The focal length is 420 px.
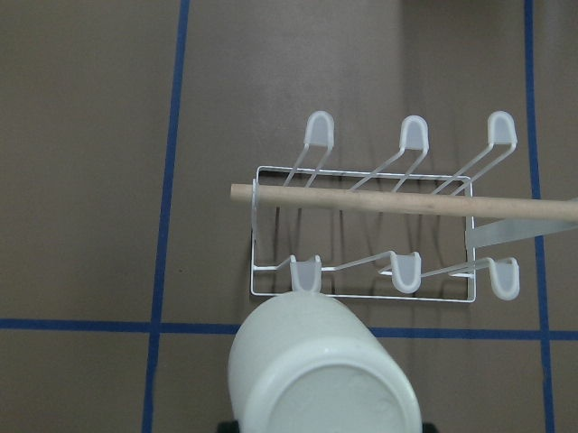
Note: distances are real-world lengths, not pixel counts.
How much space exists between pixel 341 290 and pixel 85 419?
275 millimetres

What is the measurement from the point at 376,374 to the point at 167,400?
0.314m

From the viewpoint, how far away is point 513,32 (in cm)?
48.7

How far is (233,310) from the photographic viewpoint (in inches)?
16.47

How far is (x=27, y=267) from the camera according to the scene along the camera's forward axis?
415 mm

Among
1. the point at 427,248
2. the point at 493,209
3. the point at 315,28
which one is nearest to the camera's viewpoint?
the point at 493,209

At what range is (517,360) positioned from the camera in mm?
425

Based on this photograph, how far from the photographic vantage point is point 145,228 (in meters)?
0.428

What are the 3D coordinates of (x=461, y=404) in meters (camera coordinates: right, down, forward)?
(0.171, 0.189, 0.415)

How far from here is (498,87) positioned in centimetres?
47.4

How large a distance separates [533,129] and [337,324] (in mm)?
418

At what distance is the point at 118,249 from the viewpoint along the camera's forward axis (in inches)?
16.65

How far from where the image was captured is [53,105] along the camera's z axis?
444 millimetres

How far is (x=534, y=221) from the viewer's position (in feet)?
1.044

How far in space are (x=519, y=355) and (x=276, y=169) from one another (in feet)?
1.032

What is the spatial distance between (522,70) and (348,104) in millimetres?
209

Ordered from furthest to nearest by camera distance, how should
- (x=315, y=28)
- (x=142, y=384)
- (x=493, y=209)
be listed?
(x=315, y=28)
(x=142, y=384)
(x=493, y=209)

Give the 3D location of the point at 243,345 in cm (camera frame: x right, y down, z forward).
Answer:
(-2.0, 5.6, 17.8)

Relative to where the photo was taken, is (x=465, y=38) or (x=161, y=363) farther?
(x=465, y=38)

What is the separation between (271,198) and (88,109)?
11.60 inches

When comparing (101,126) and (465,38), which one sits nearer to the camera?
(101,126)

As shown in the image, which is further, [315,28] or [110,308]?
[315,28]

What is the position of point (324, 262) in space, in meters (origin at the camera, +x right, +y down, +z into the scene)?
(0.036, 0.049, 0.428)
